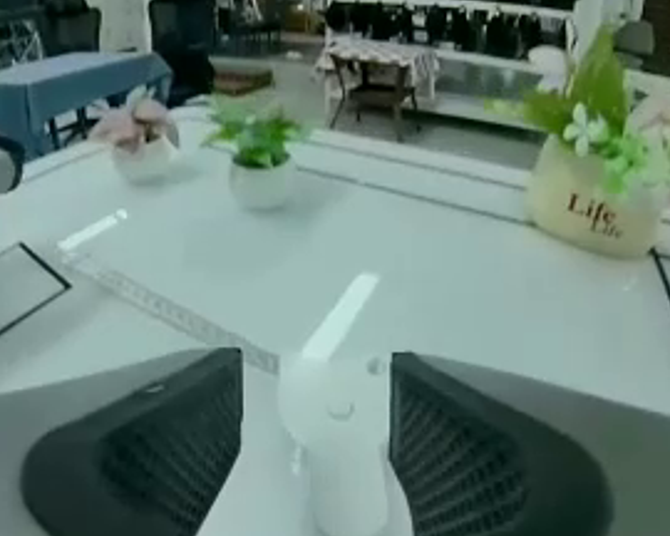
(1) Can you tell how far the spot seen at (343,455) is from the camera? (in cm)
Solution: 15.5
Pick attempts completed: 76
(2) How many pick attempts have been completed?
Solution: 76 pick attempts have been completed.
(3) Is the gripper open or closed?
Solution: The gripper is open, with a gap between its two jaws.
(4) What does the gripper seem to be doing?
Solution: It seems to be reaching for or handling the white object between its jaws.
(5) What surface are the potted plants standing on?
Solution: A glossy white tabletop.
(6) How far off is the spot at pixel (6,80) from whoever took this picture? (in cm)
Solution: 103.4
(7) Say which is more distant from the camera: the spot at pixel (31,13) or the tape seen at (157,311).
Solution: spot at pixel (31,13)
